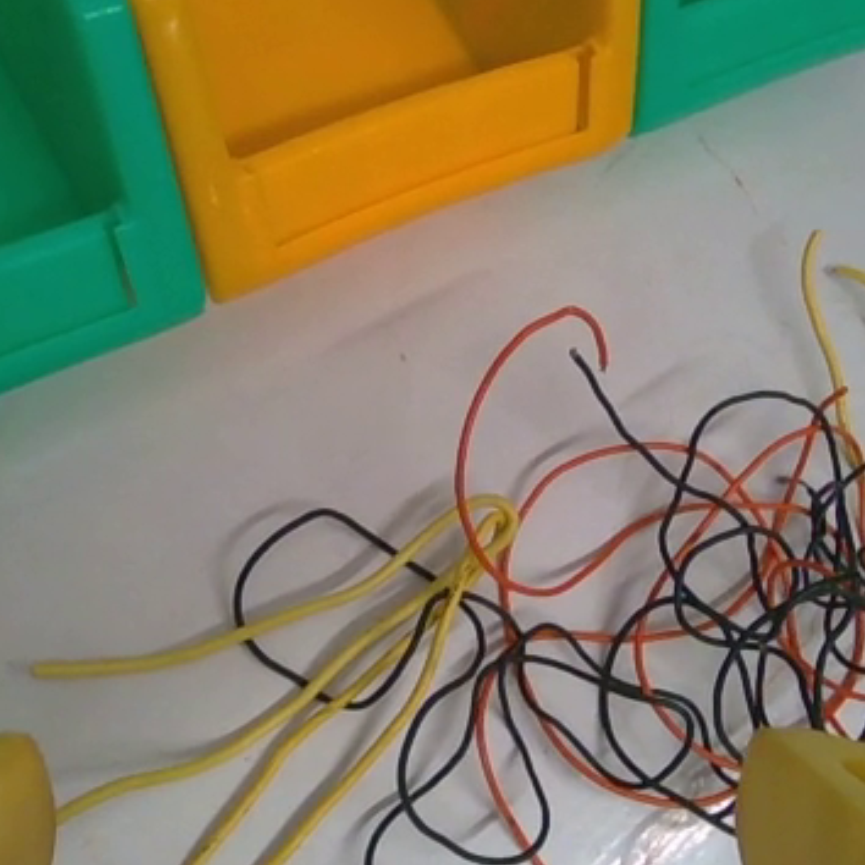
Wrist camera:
Q: If the gripper moves 9.2 cm straight forward, do its fingertips overshoot the position level with the orange bin @ column 389, row 23?
[a] No
[b] Yes
A: a
Q: With this view, which vertical direction should the gripper go to avoid bumping into the orange bin @ column 389, row 23?
[a] down
[b] up
A: a
